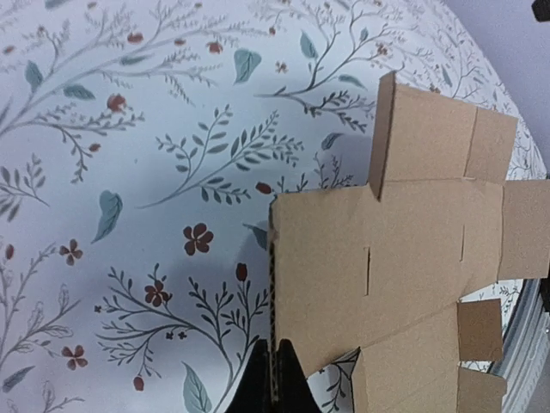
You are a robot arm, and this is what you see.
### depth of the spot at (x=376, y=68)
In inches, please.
9.3 in

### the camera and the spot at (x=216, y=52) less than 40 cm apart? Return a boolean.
true

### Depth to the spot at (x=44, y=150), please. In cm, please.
12.8 cm

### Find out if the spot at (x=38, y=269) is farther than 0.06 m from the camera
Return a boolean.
true

